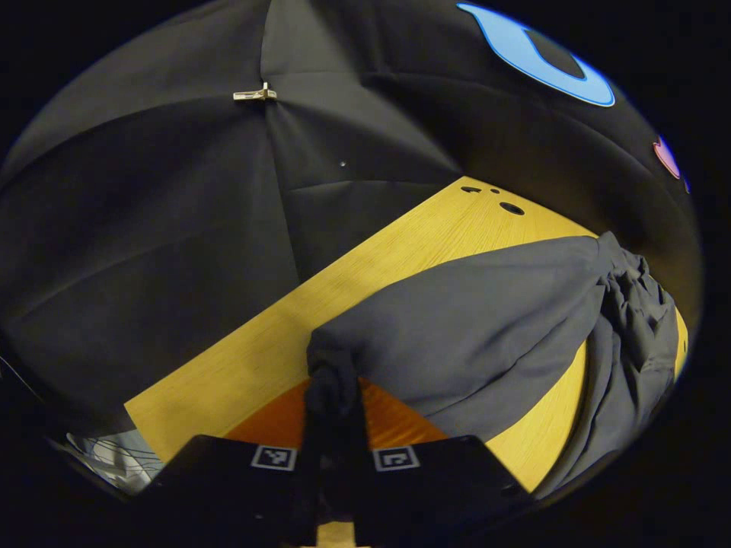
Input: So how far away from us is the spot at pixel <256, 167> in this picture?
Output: 452mm
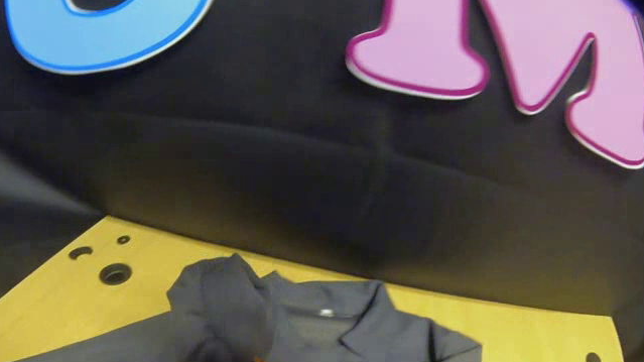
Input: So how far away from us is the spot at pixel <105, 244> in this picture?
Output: 465mm
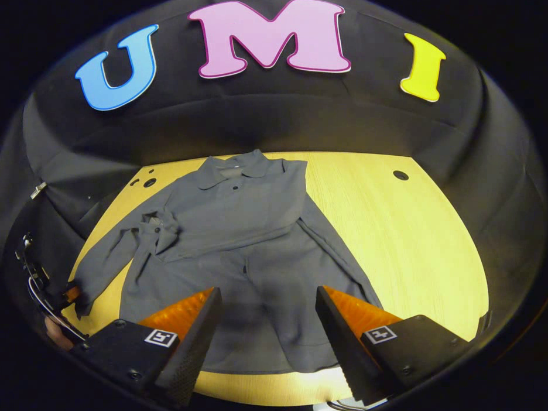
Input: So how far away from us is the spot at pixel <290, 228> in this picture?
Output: 367mm
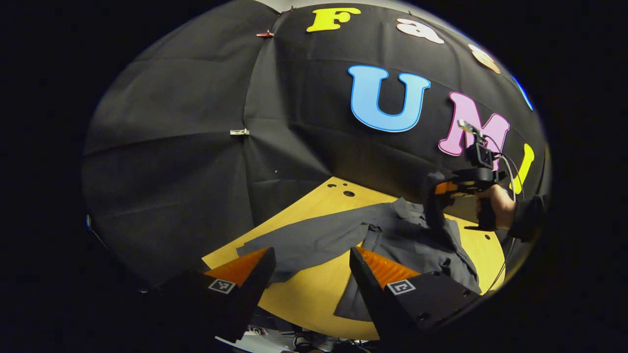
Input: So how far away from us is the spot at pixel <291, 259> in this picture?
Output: 310mm
